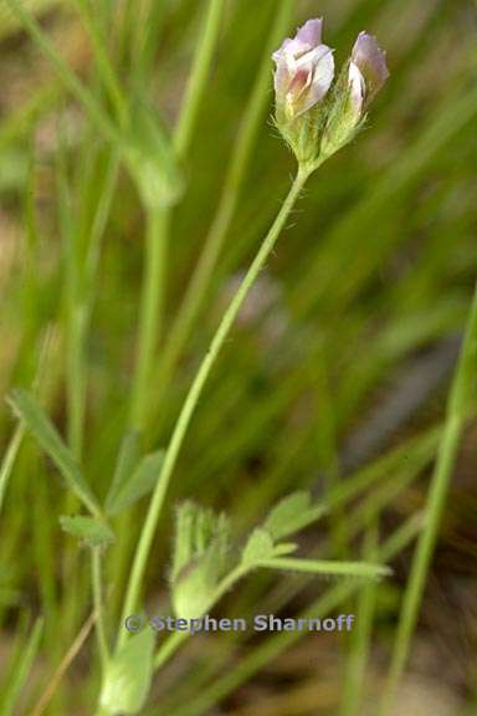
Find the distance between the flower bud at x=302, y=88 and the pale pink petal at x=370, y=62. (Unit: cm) 0.4 cm
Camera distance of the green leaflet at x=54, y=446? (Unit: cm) 9.8 cm
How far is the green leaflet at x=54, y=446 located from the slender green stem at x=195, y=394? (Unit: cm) 1.2 cm
